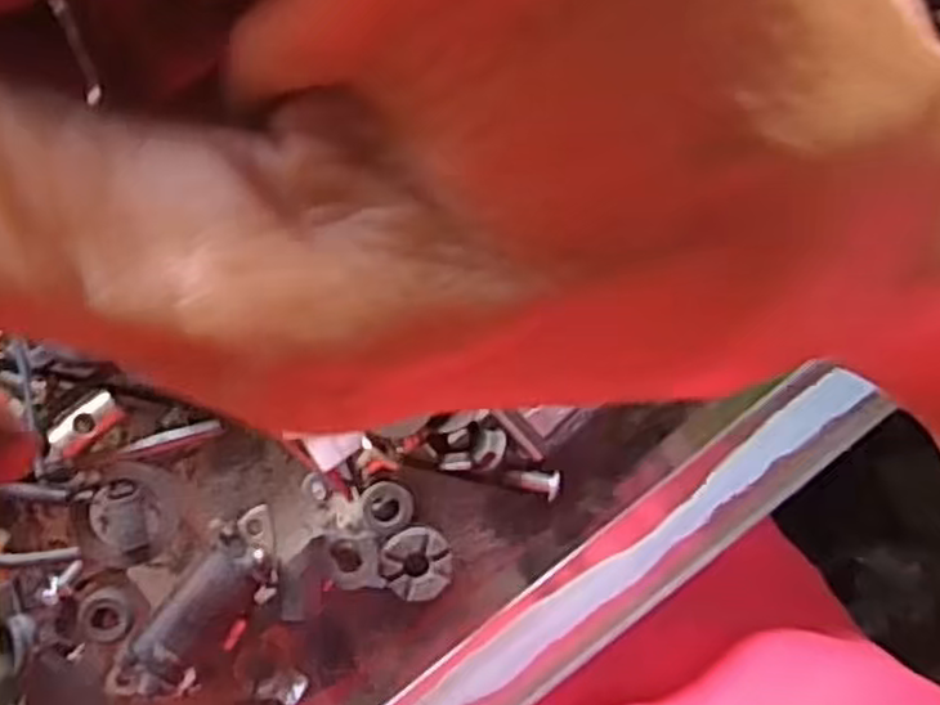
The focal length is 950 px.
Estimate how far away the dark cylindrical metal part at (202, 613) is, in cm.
28.1
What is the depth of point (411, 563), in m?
0.28
